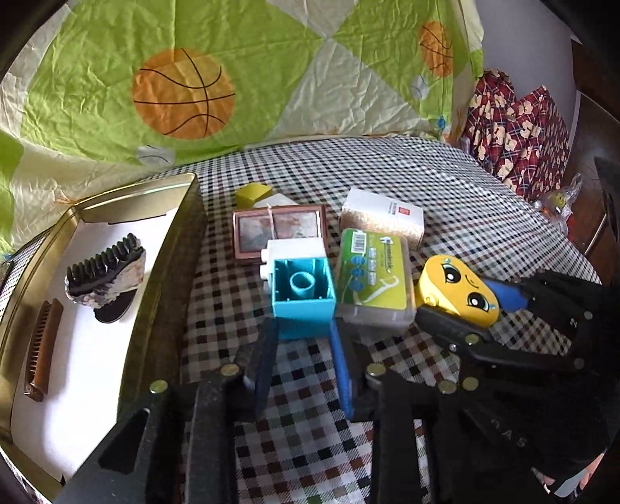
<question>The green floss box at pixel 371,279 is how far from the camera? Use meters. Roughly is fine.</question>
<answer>0.14</answer>
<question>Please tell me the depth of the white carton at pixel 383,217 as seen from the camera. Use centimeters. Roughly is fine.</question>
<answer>19</answer>
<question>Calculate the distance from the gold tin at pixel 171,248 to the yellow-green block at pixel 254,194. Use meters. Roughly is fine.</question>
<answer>0.11</answer>
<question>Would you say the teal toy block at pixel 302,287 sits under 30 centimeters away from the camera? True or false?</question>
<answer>true</answer>
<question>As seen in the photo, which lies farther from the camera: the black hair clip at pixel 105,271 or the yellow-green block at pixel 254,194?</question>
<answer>yellow-green block</answer>
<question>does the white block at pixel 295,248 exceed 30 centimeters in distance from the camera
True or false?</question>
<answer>false</answer>
